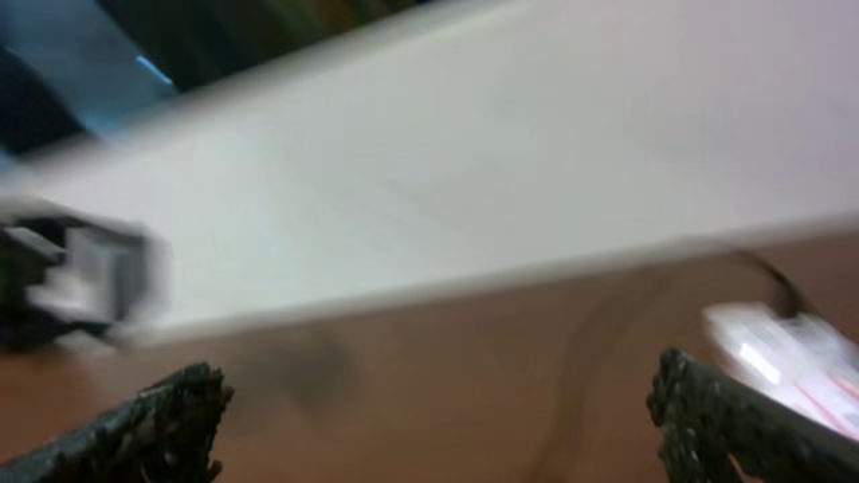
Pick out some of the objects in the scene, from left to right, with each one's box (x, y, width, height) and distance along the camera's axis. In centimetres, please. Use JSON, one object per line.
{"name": "black cable", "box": [522, 241, 295, 242], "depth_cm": 32.6}
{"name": "white plastic package", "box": [705, 303, 154, 137], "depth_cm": 29.2}

